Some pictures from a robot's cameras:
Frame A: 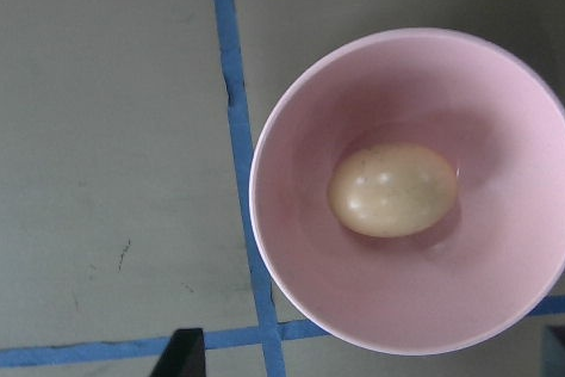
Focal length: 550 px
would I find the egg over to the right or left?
right
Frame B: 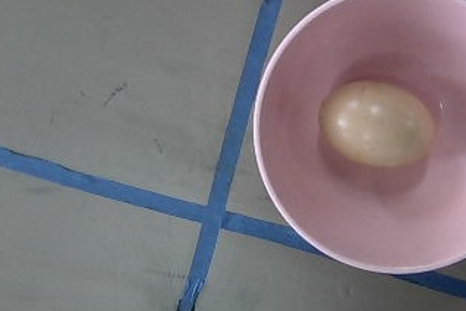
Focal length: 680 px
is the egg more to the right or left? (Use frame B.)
right
